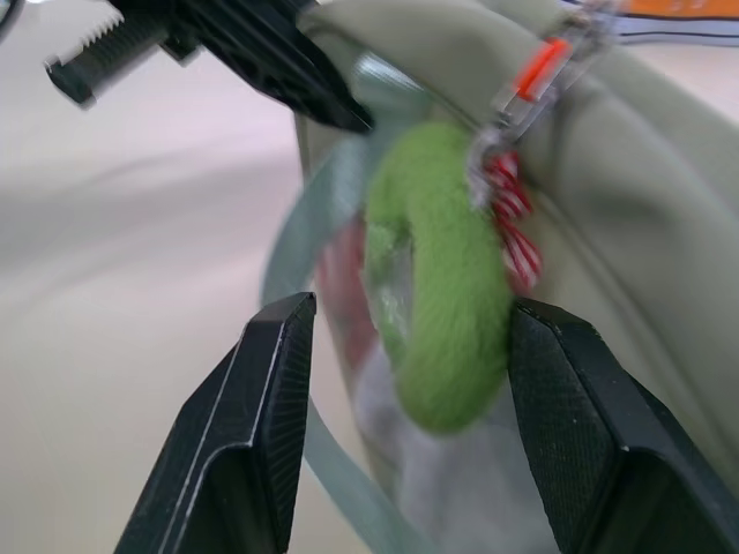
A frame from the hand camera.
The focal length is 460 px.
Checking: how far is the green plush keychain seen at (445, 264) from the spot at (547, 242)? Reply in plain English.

I get 0.9 inches.

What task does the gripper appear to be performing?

Grasping the fuzzy green plush item

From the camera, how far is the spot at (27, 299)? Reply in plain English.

Roughly 8.9 inches from the viewpoint.

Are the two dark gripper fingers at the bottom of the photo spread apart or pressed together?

The two dark gripper fingers are spread apart.

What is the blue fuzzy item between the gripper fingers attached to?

The fuzzy item is green rather than blue, and it appears to be attached to a metal clasp.

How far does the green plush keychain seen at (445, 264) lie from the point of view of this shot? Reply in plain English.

3.5 inches.

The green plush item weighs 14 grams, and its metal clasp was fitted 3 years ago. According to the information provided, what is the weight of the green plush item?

14 grams

